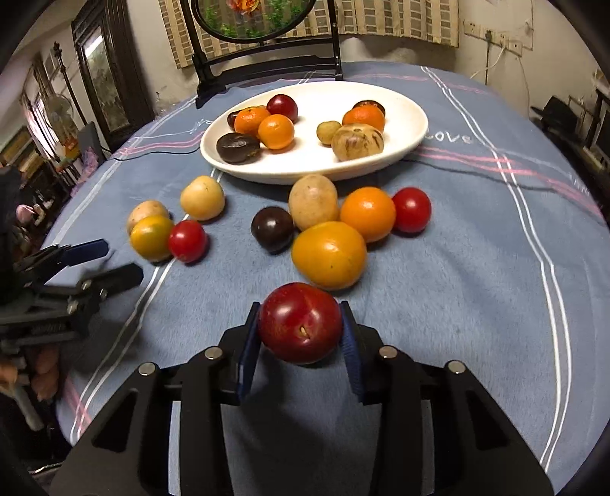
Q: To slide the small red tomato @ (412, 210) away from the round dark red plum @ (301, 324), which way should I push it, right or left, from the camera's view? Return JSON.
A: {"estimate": "right"}
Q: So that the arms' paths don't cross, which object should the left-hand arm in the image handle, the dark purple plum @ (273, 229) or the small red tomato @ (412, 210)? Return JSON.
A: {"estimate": "the dark purple plum"}
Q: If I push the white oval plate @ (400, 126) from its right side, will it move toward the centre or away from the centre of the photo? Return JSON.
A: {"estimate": "toward the centre"}
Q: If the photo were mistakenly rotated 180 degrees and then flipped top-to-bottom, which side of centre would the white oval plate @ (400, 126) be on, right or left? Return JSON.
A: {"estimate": "left"}
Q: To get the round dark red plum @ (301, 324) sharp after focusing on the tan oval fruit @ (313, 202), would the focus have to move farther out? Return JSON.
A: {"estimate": "no"}
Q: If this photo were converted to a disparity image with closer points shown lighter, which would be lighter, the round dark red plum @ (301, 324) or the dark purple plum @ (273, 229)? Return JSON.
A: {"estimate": "the round dark red plum"}
